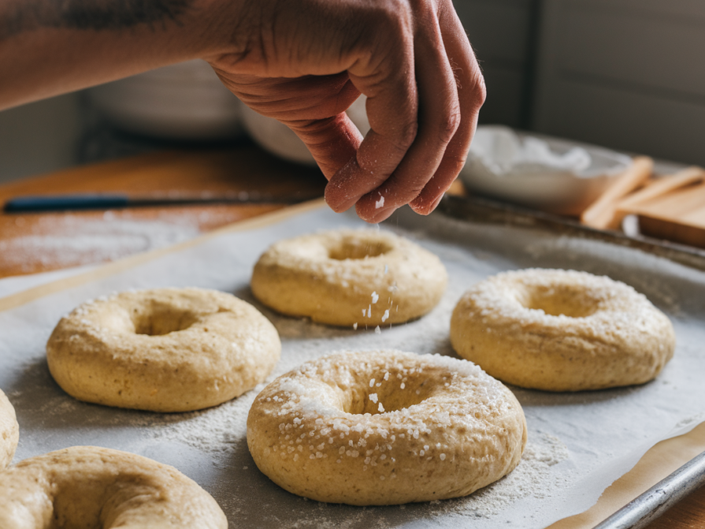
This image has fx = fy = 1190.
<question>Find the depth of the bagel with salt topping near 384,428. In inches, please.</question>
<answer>18 in</answer>
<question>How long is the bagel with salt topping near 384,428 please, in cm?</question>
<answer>11 cm</answer>
